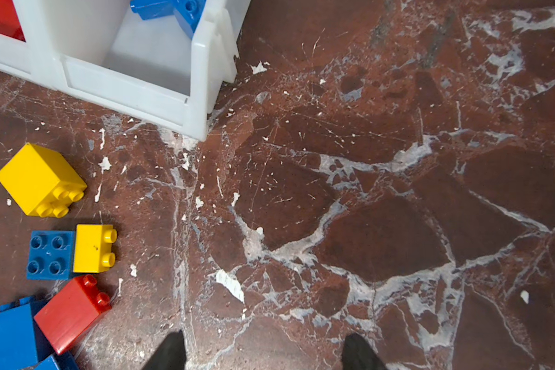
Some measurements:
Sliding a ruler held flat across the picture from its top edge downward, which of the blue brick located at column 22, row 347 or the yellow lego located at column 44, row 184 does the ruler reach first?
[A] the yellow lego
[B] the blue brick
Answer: A
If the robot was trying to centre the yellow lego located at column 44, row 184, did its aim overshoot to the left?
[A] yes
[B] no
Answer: B
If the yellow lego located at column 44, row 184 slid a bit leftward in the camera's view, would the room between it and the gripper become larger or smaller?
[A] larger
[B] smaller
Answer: A
